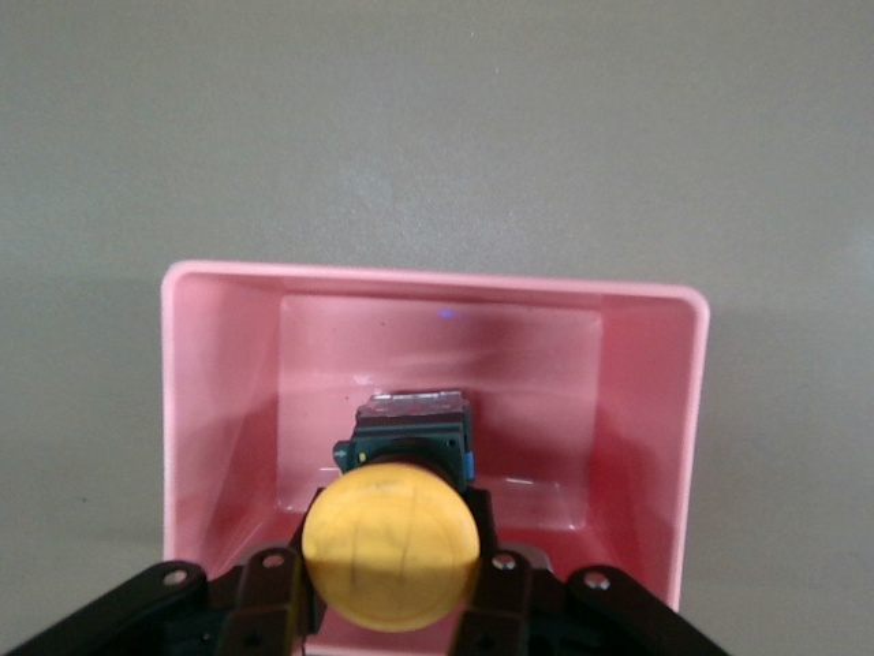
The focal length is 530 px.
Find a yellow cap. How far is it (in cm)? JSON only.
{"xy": [389, 533], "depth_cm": 10.9}
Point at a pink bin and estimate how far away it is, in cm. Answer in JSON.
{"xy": [578, 372], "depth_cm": 20.7}
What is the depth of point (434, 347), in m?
0.207
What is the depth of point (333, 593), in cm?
11.2
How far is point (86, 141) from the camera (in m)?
0.206
